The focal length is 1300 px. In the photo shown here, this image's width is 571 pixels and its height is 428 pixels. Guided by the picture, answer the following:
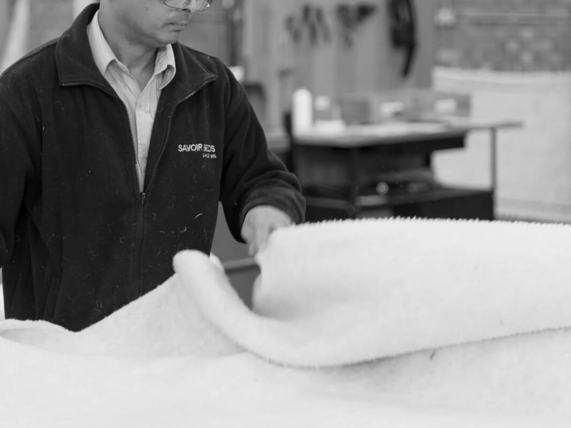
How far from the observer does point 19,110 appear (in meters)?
2.03

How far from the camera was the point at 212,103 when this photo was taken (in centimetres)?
221

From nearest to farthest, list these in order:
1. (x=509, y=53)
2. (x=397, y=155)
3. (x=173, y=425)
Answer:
(x=173, y=425) → (x=397, y=155) → (x=509, y=53)

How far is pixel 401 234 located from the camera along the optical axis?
1.81 metres

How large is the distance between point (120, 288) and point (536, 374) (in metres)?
0.75

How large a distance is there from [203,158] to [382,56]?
591cm

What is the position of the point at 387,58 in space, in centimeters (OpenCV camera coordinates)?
(62, -95, 799)

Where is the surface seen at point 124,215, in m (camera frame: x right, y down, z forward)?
(-0.26, 0.00, 2.12)

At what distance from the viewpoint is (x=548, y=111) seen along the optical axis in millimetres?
8669

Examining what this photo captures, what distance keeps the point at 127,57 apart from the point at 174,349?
51cm

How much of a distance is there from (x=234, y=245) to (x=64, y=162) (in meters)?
1.92

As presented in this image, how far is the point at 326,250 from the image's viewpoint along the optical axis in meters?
1.86

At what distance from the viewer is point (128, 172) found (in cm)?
212

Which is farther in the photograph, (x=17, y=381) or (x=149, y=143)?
(x=149, y=143)

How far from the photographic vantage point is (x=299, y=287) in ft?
6.18

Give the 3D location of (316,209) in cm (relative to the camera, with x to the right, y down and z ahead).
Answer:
(17, -3, 694)

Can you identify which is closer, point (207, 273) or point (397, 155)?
point (207, 273)

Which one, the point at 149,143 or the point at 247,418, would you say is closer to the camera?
the point at 247,418

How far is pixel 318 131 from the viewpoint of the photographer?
692 cm

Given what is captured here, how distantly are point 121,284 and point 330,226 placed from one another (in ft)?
1.40

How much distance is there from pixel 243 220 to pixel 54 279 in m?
0.33

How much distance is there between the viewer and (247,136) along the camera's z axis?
2.28 m

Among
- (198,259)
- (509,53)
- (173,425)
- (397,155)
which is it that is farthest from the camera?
(509,53)
